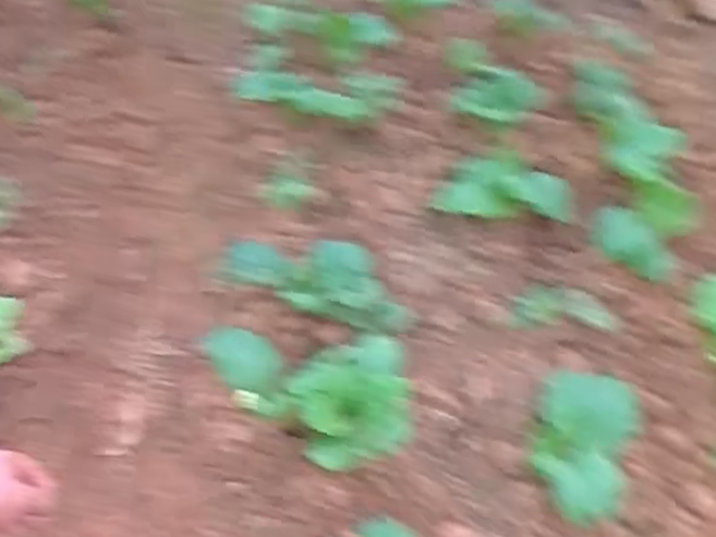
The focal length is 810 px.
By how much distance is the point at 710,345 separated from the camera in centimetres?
151.7

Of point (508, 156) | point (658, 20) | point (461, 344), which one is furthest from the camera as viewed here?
point (658, 20)

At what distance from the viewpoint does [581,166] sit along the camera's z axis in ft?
5.562

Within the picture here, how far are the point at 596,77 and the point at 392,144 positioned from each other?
1.672 feet

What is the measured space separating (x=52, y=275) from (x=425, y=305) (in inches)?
28.11

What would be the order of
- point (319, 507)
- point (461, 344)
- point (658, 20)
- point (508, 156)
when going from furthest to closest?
point (658, 20) > point (508, 156) > point (461, 344) > point (319, 507)

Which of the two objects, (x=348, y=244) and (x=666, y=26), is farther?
(x=666, y=26)

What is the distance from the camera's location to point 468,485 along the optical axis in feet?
4.340

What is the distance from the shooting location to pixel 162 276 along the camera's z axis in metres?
1.635

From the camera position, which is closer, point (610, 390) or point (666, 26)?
point (610, 390)

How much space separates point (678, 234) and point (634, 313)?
0.192 meters

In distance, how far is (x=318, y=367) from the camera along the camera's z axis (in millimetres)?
1271

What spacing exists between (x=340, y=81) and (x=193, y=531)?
39.82 inches

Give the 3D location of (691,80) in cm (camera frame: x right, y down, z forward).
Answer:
(78.4, -44.4, 192.0)

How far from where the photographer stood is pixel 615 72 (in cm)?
188.8

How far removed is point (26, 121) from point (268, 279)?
2.410 feet

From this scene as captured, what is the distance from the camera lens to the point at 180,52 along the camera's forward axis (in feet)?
6.824

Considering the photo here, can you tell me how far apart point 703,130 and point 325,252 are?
97.7 centimetres

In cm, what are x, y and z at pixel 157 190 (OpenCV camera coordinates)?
(-44.6, -17.5, 178.1)

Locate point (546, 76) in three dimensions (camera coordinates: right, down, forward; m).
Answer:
(0.439, -0.447, 1.892)

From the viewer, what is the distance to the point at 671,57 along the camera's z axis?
76.85 inches

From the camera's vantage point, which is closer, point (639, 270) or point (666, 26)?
point (639, 270)

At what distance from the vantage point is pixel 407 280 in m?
1.583
